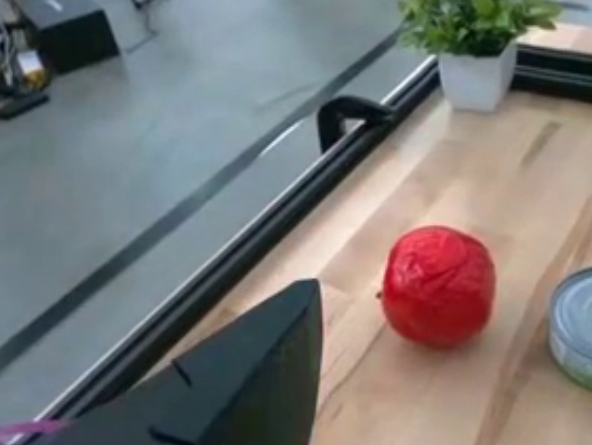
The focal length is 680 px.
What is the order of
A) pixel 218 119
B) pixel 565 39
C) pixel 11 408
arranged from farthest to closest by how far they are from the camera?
1. pixel 218 119
2. pixel 11 408
3. pixel 565 39

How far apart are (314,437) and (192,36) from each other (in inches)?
119.03

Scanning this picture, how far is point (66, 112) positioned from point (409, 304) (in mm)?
2634

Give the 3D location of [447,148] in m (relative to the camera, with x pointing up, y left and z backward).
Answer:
(0.072, -0.150, -0.654)

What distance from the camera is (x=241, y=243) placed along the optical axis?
577 mm

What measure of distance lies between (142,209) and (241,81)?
83.6cm

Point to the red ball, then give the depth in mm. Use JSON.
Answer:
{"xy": [439, 285], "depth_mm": 421}

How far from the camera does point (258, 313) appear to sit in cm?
9.4

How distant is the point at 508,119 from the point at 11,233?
1.907 metres

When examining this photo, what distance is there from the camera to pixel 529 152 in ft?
2.043

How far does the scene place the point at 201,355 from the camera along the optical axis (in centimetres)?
8.0

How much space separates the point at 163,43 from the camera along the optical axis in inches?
128.09

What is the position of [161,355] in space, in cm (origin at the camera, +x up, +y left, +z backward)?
(-9.4, 9.3, -51.5)

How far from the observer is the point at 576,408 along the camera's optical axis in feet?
1.340

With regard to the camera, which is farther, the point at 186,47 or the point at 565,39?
the point at 186,47

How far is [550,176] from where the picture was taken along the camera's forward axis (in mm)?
588

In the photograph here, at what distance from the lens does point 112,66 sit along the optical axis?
312.0 cm

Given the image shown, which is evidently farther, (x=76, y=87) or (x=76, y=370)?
(x=76, y=87)
